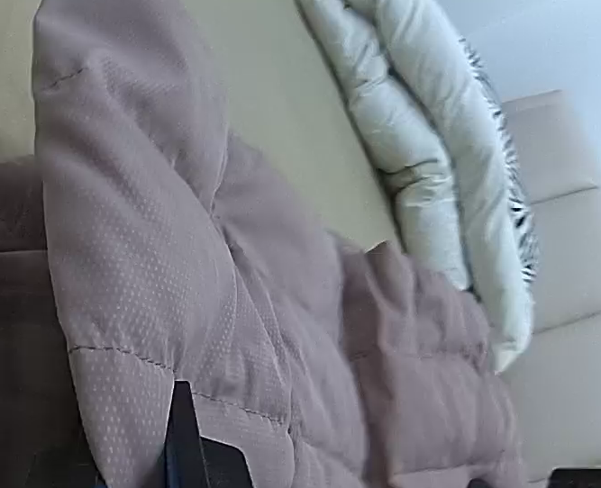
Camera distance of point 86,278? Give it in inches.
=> Approximately 4.0 inches
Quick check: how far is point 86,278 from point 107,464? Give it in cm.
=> Approximately 3.6 centimetres
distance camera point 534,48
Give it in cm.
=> Approximately 227.3 centimetres
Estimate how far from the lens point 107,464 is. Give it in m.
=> Approximately 0.087 metres
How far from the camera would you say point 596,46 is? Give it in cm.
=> Approximately 220.5 centimetres
